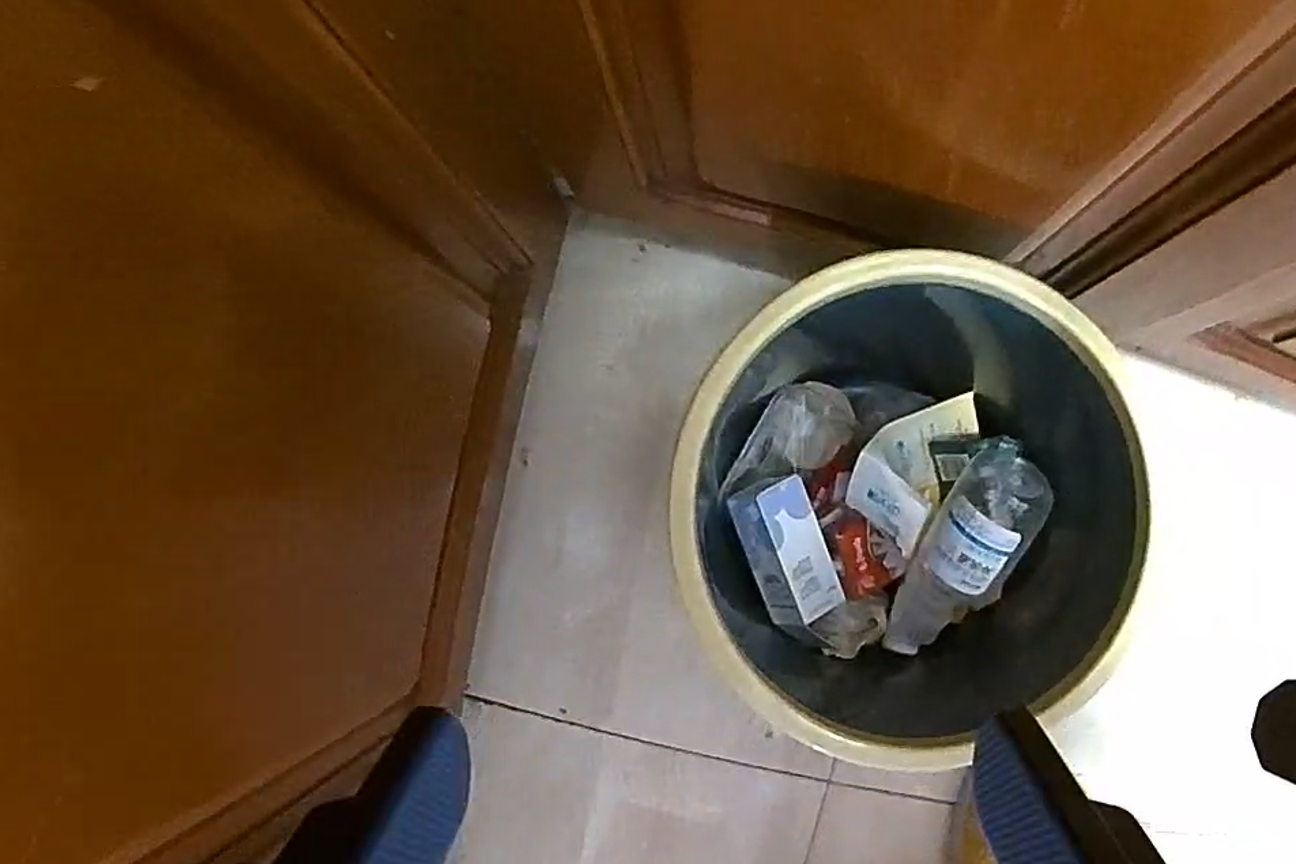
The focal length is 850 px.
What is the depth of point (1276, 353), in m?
0.454
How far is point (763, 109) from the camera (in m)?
0.370
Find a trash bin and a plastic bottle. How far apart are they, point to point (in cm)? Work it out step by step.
Trash bin: at (937, 324), depth ≈ 46.7 cm
Plastic bottle: at (998, 502), depth ≈ 46.0 cm
Difference in the image plane ≈ 10.8 cm
Depth difference = 46.7 - 46.0 = 0.7 cm
Straight-line distance = √(difference in the image plane² + depth difference²) = √(10.8² + 0.7²) = 10.8 cm
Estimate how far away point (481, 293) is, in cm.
45.0
